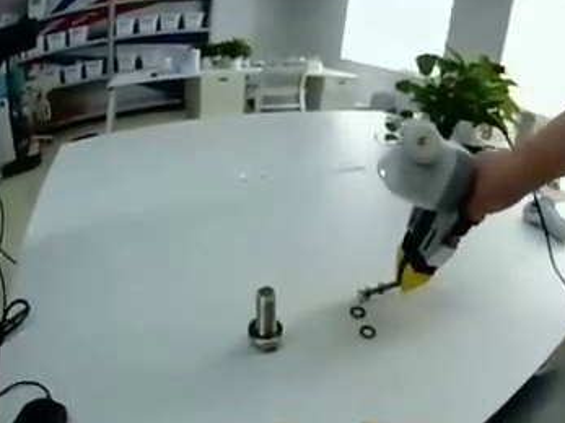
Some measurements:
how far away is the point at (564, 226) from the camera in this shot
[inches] 23.1 inches
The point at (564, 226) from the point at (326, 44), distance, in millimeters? 4993 millimeters
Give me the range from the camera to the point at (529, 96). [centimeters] 224.4 centimeters
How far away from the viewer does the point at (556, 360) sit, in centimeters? 30.7 centimeters
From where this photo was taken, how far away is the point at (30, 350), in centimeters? 29.9 centimeters
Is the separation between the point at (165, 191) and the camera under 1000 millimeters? yes
